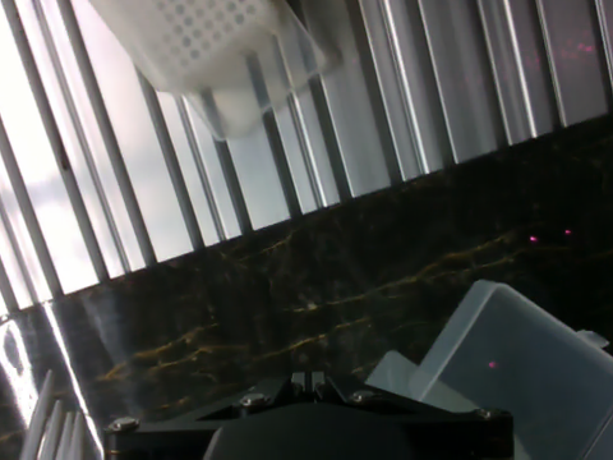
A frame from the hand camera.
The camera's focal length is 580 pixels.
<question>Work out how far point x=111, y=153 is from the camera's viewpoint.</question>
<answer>436 mm</answer>
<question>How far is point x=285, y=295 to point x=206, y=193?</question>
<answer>98 mm</answer>
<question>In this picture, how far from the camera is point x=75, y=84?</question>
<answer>428 mm</answer>
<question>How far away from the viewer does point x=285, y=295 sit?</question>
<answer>444 mm</answer>
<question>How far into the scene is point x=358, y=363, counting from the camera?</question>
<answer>450 mm</answer>
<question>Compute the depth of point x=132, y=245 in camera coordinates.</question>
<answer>447 mm</answer>
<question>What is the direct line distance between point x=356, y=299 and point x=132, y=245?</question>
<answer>177 mm</answer>
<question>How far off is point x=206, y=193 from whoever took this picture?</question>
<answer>435 mm</answer>
